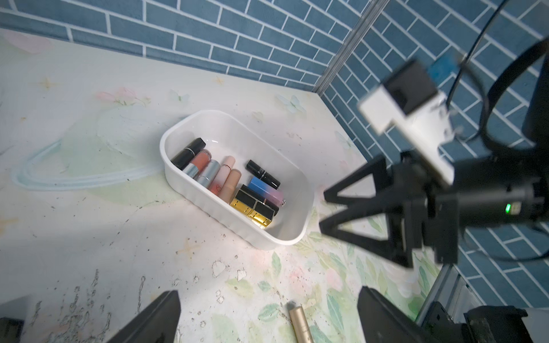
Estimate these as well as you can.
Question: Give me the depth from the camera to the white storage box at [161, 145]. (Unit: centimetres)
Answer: 25.7 cm.

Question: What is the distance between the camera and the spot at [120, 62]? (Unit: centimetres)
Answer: 38.5 cm.

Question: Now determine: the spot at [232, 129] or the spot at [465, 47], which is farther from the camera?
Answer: The spot at [465, 47].

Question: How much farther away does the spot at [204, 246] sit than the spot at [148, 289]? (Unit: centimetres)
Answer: 5.3 cm.

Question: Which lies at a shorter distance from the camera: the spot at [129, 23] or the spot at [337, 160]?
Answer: The spot at [129, 23].

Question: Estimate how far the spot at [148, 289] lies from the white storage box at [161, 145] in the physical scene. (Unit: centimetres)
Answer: 16.7 cm.

